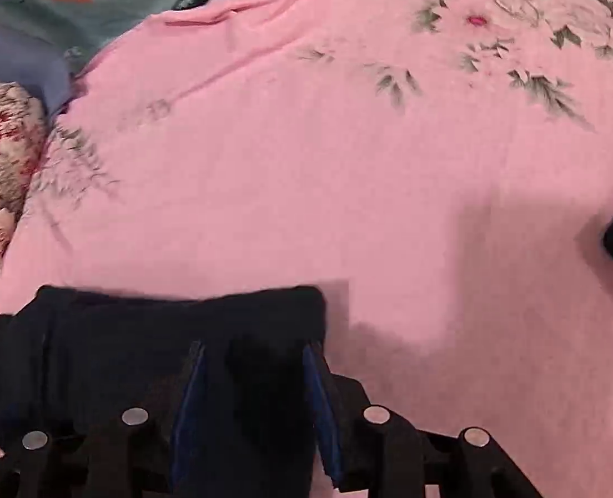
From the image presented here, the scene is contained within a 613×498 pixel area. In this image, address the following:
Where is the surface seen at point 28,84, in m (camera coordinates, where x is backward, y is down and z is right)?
(-0.438, -0.334, -0.516)

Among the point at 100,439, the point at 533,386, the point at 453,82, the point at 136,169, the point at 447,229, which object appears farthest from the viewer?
the point at 136,169

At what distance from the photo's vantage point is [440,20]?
0.720 ft

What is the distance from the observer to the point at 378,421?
7.7 cm

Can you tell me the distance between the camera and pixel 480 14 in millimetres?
208

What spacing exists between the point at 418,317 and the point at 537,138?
0.419 feet

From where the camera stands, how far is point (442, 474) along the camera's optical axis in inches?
2.64

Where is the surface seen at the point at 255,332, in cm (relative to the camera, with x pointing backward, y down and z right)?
(-14.6, 3.7, -2.2)

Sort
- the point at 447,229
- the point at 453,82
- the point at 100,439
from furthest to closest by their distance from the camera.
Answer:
the point at 453,82 → the point at 447,229 → the point at 100,439

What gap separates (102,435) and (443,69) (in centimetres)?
26.4

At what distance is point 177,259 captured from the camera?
22.2cm

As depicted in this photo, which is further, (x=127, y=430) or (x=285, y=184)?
(x=285, y=184)

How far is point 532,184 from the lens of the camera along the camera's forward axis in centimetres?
15.0

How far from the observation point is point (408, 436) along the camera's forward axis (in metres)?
0.071

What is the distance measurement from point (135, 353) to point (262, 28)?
32.1 centimetres

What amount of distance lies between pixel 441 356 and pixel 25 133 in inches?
26.54

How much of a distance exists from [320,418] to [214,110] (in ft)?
0.883

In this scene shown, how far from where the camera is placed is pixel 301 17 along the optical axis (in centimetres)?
28.4

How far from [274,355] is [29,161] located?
1.971ft

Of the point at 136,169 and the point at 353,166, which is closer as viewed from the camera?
the point at 353,166

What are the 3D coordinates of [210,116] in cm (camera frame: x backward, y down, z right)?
(-27.6, -11.8, -8.1)

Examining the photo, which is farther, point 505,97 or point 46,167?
point 46,167

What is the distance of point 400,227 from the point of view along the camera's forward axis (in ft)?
0.558
